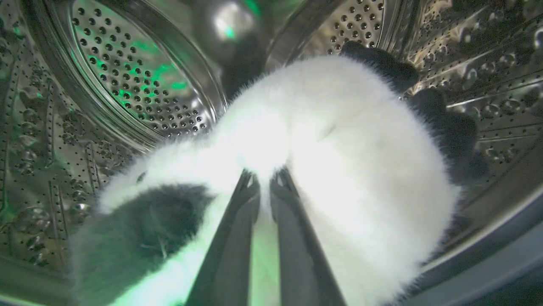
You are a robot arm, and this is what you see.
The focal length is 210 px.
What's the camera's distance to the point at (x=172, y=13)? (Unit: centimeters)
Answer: The point at (x=172, y=13) sits about 28.8 cm away.
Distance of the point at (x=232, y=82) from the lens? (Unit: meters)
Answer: It's about 0.350 m away.
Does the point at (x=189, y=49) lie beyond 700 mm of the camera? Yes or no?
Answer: no
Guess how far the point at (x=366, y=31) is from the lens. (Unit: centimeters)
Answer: I'd say 32.1 cm.
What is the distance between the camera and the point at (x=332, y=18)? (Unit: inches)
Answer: Around 12.4 in.
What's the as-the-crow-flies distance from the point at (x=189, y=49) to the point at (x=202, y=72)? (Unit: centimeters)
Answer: Around 3.8 cm, point to point.
